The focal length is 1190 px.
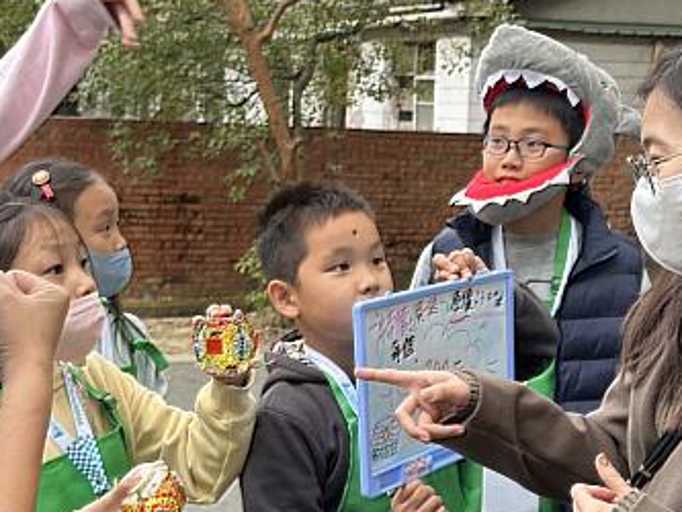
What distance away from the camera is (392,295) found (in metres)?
2.26

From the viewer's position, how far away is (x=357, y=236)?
2542mm

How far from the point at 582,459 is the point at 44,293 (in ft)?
3.69

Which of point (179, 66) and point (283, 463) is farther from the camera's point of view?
point (179, 66)

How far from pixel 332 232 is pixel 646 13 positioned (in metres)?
13.4

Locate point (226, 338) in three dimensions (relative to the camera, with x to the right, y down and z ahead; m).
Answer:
(-0.22, 0.16, 2.32)

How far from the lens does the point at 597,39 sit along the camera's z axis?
14812 millimetres

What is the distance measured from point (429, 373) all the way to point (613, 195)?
41.0 feet

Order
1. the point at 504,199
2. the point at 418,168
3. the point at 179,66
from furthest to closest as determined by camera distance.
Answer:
1. the point at 418,168
2. the point at 179,66
3. the point at 504,199

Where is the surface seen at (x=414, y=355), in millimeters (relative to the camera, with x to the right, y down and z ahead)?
(143, 193, 2306)

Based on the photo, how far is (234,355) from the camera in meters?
2.31

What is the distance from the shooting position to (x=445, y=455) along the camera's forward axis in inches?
95.1

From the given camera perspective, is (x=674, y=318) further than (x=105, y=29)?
No

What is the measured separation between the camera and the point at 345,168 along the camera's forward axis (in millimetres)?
12871

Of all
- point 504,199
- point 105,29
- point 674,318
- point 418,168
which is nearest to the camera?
point 674,318

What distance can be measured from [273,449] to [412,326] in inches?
14.2

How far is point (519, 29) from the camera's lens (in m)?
3.32

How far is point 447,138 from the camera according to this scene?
1332cm

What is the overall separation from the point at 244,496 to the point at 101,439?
1.00ft

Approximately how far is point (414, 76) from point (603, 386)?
9989mm

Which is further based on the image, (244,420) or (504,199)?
(504,199)

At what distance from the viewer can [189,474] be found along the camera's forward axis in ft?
7.89

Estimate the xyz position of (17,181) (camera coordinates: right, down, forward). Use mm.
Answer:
(-812, -186, 3017)
